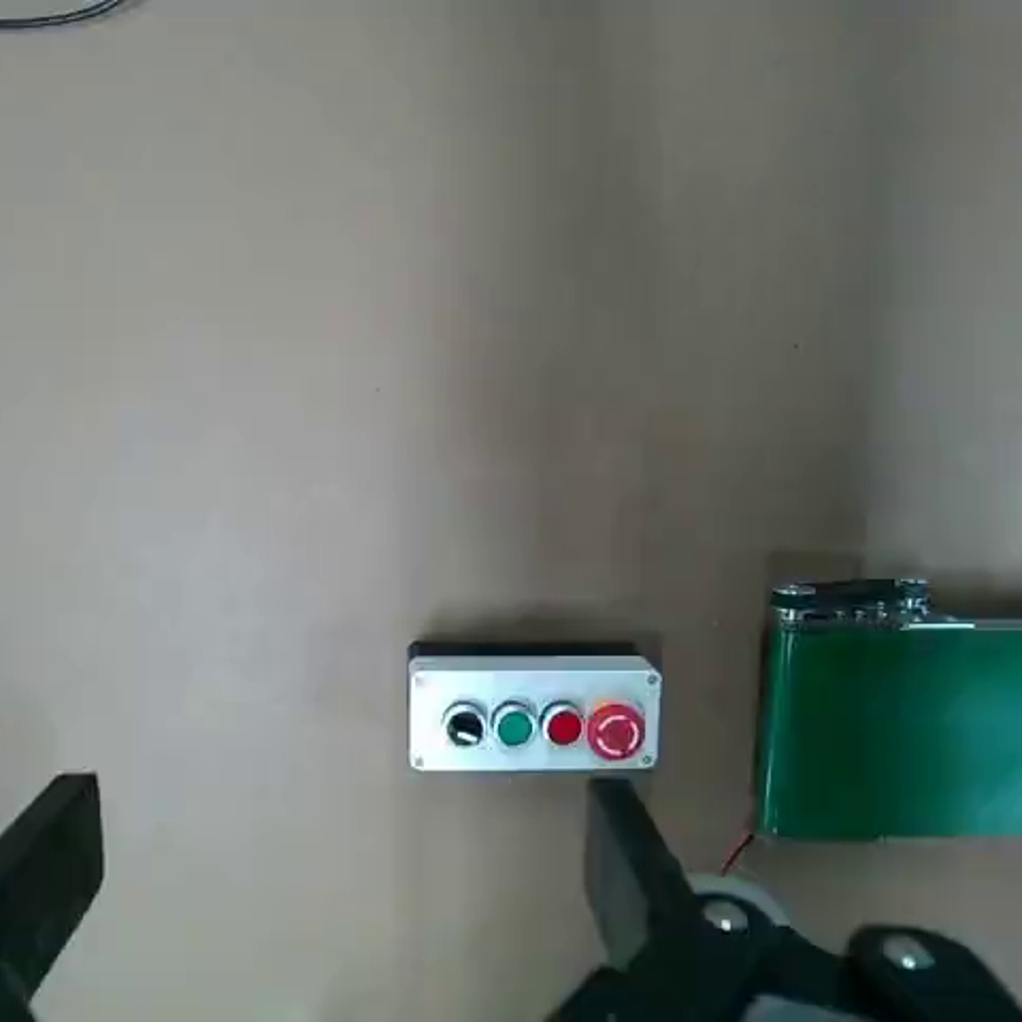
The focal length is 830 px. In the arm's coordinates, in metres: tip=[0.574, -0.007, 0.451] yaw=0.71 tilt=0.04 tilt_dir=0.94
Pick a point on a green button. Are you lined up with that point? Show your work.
Green button: pixel (514, 729)
Going straight down, the gripper lands at: (369, 519)
Offset right in the picture ≈ 0.096 m
Offset up in the picture ≈ -0.134 m
Picture right, in the arm's axes = (cos(yaw), sin(yaw)) = (cos(0.71), sin(0.71)) = (0.758, 0.652)
Picture up, in the arm's axes = (-sin(yaw), cos(yaw)) = (-0.652, 0.758)
Move = offset right · picture right + offset up · picture up = 0.096 · (0.758, 0.652) + (-0.134) · (-0.652, 0.758) = (0.160, -0.039) m
Target = tip + move = (0.574, -0.007) + (0.160, -0.039) = (0.734, -0.046) m
Length of the move = √(0.160² + (-0.039)²) = 0.165 m
Lined up (within 0.02 m)? 0.165 ≥ 0.02, so no
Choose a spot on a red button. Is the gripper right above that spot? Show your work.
Red button: pixel (614, 724)
Going straight down, the gripper lands at: (369, 519)
Offset right in the picture ≈ 0.162 m
Offset up in the picture ≈ -0.130 m
Picture right, in the arm's axes = (cos(yaw), sin(yaw)) = (cos(0.71), sin(0.71)) = (0.758, 0.652)
Picture up, in the arm's axes = (-sin(yaw), cos(yaw)) = (-0.652, 0.758)
Move = offset right · picture right + offset up · picture up = 0.162 · (0.758, 0.652) + (-0.130) · (-0.652, 0.758) = (0.208, 0.007) m
Target = tip + move = (0.574, -0.007) + (0.208, 0.007) = (0.782, 0.000) m
Length of the move = √(0.208² + 0.007²) = 0.208 m
Lined up (within 0.02 m)? 0.208 ≥ 0.02, so no
